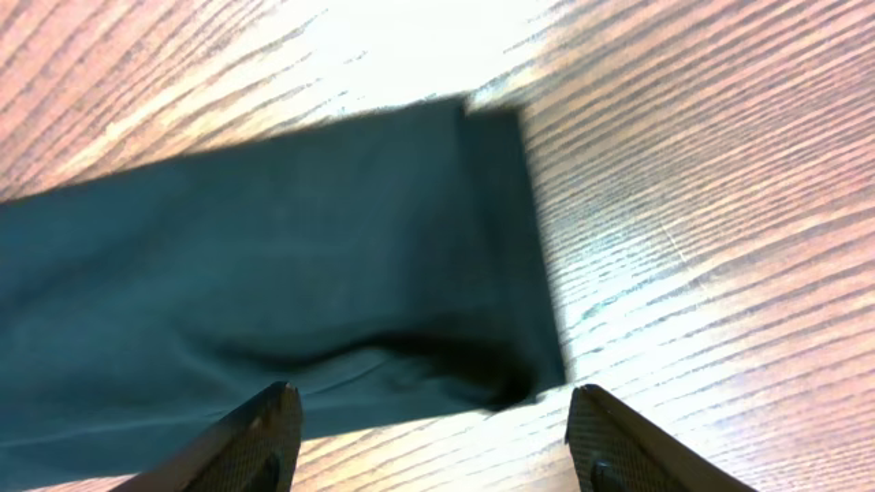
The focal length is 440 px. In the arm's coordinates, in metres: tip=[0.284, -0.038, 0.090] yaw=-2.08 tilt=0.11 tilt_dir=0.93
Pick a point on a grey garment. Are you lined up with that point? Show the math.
Grey garment: at (315, 258)
Where the gripper would land: (459, 233)
Error right in the picture ≈ -0.065 m
Error up in the picture ≈ -0.015 m
Picture right, in the arm's axes = (cos(yaw), sin(yaw)) = (cos(-2.08), sin(-2.08)) = (-0.487, -0.873)
Picture up, in the arm's axes = (-sin(yaw), cos(yaw)) = (0.873, -0.487)
Move = error right · picture right + error up · picture up = -0.065 · (-0.487, -0.873) + (-0.015) · (0.873, -0.487) = (0.019, 0.064) m
Target = tip + move = (0.284, -0.038) + (0.019, 0.064) = (0.303, 0.026) m
Length of the move = √(0.019² + 0.064²) = 0.067 m
Lined up (within 0.02 m)? 0.067 ≥ 0.02, so no
